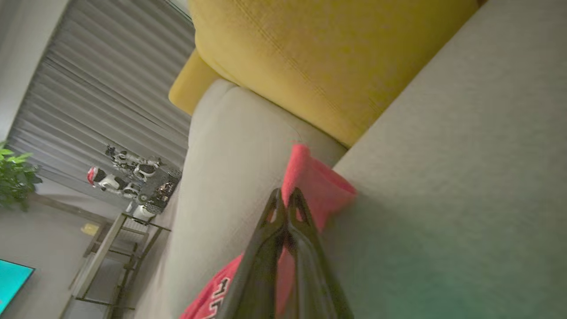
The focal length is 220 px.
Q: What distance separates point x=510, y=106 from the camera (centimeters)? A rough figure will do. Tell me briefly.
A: Point x=510, y=106 lies at roughly 14 cm from the camera.
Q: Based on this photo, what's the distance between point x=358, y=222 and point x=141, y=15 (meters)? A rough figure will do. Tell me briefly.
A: Taking depth into account, point x=358, y=222 and point x=141, y=15 are 3.61 m apart.
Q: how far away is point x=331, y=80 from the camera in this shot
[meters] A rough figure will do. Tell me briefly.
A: The distance from the camera to point x=331, y=80 is 0.31 m.
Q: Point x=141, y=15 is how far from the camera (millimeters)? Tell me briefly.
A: Measured from the camera, point x=141, y=15 is 2574 mm away.
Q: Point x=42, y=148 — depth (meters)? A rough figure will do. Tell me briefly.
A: Relative to the camera, point x=42, y=148 sits at a depth of 2.81 m.
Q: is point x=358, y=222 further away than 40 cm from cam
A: no
